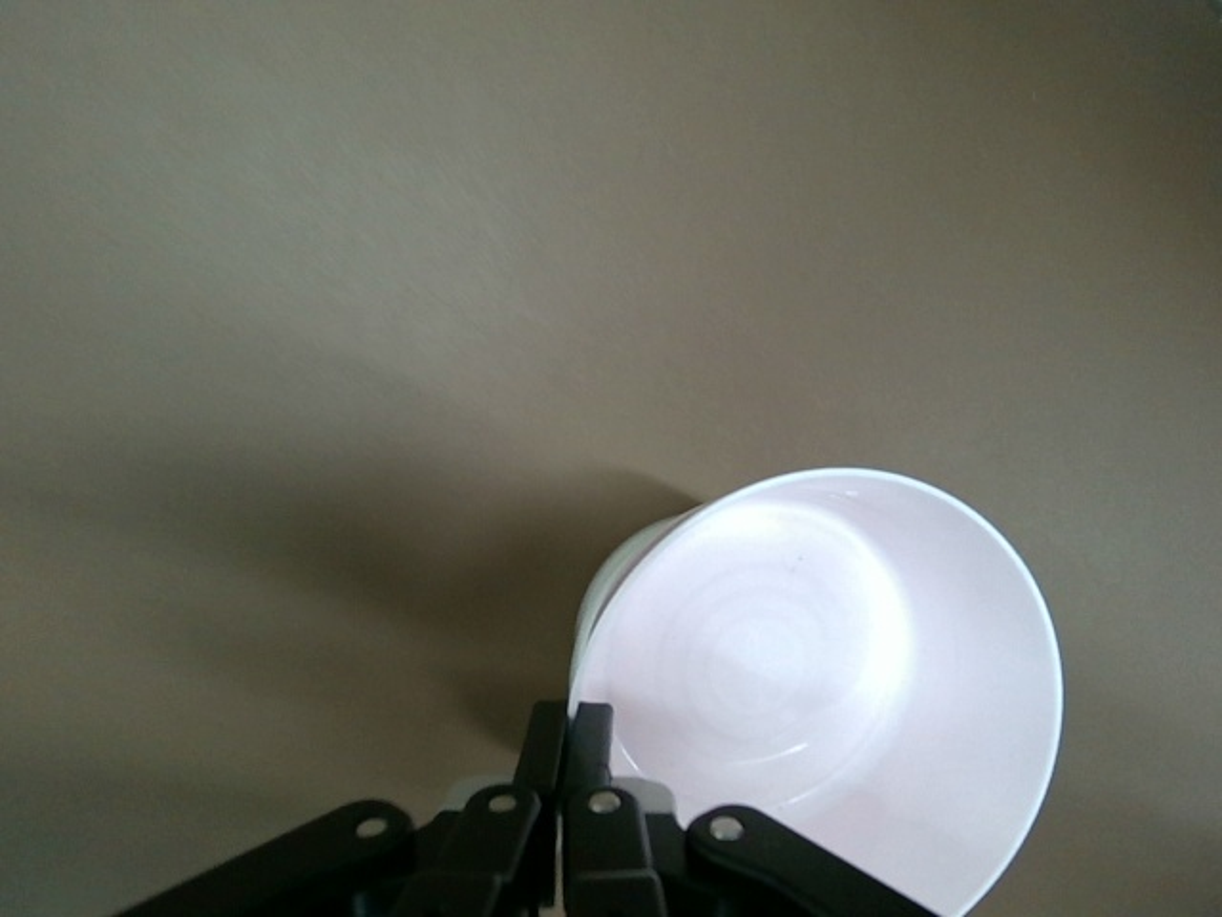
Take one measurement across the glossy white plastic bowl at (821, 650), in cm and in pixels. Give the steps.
Actual size ≈ 15.5 cm
Opposite edges: (596, 579), (1056, 743)
Apparent size = sqrt((1056 - 596)^2 + (743 - 579)^2) = 488 px
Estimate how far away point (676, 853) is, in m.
0.112
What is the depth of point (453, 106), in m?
0.252
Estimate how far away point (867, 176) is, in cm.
29.5
